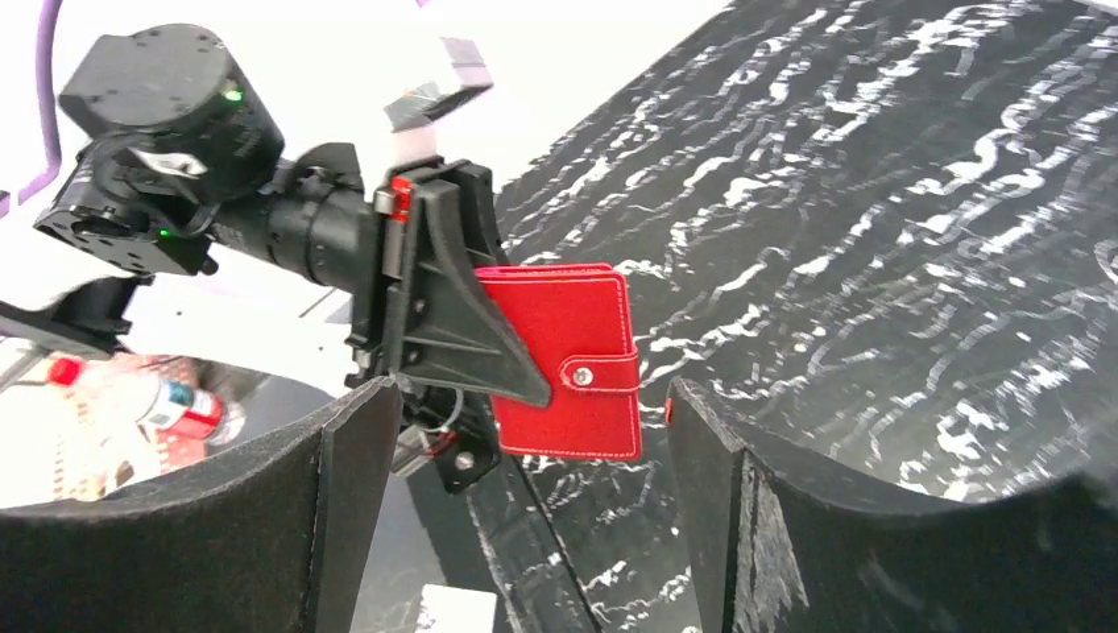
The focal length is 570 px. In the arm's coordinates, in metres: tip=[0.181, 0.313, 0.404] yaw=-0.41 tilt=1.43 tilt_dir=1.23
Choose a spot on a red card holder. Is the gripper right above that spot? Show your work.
Red card holder: at (560, 302)
Where the gripper would land: (771, 568)
Gap right in the picture ≈ -0.034 m
Gap up in the picture ≈ 0.088 m
Picture right, in the arm's axes = (cos(yaw), sin(yaw)) = (cos(-0.41), sin(-0.41)) = (0.917, -0.399)
Picture up, in the arm's axes = (-sin(yaw), cos(yaw)) = (0.399, 0.917)
Move = gap right × picture right + gap up × picture up = -0.034 × (0.917, -0.399) + 0.088 × (0.399, 0.917) = (0.004, 0.094) m
Target = tip + move = (0.181, 0.313) + (0.004, 0.094) = (0.185, 0.407) m
Length of the move = √(0.004² + 0.094²) = 0.094 m
Lined up (within 0.02 m)? 0.094 ≥ 0.02, so no
